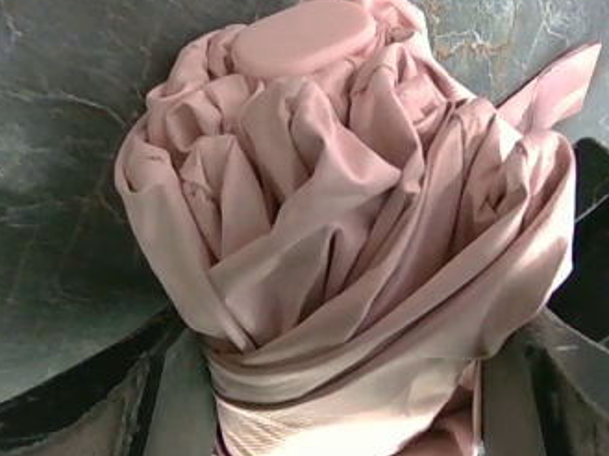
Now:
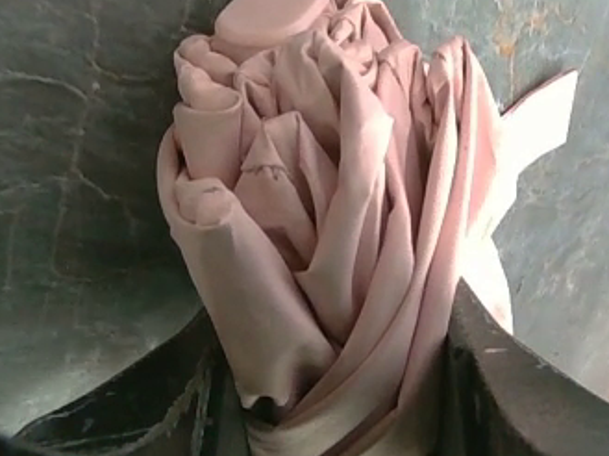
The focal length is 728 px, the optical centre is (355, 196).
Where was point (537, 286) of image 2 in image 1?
hidden
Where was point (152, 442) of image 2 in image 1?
on the gripper
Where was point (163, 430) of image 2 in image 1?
on the gripper
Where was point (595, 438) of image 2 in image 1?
on the gripper
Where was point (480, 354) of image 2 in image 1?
on the gripper
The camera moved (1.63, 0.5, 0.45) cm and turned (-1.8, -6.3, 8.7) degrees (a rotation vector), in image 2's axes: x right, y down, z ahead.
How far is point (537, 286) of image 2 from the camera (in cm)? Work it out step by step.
Same point in image 1: hidden, so can't triangulate
Estimated depth ≈ 30.9 cm
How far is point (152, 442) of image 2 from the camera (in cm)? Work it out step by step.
Same point in image 1: it moves with the camera, so can't triangulate
Estimated depth ≈ 6.7 cm
